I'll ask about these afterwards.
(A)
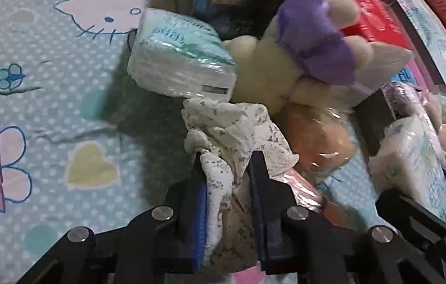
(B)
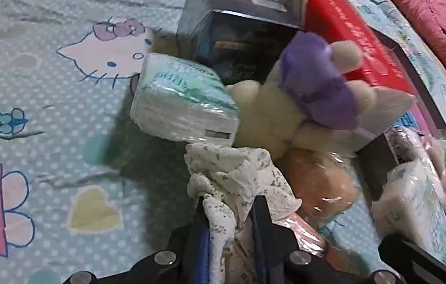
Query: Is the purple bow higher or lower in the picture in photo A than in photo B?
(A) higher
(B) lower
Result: (A) higher
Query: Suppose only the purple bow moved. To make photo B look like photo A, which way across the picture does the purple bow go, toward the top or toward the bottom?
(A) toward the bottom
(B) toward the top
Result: (B) toward the top
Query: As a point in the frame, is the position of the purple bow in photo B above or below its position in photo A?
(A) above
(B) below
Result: (B) below
